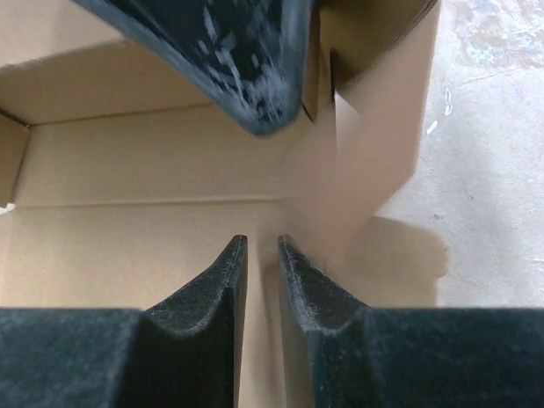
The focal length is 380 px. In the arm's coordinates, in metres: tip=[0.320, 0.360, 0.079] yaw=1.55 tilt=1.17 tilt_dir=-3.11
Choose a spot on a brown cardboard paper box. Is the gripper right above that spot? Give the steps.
Brown cardboard paper box: pixel (45, 120)
Going straight down, the gripper lands at: (277, 261)
Error right in the image ≈ -0.132 m
Error up in the image ≈ 0.081 m
Image right, in the arm's axes = (cos(yaw), sin(yaw)) = (cos(1.55), sin(1.55)) = (0.021, 1.000)
Image up, in the arm's axes = (-sin(yaw), cos(yaw)) = (-1.000, 0.021)
Move = error right × image right + error up × image up = -0.132 × (0.021, 1.000) + 0.081 × (-1.000, 0.021) = (-0.084, -0.130) m
Target = tip + move = (0.320, 0.360) + (-0.084, -0.130) = (0.236, 0.230) m
Length of the move = √((-0.084)² + (-0.130)²) = 0.155 m
Lined up (within 0.02 m)? 0.155 ≥ 0.02, so no
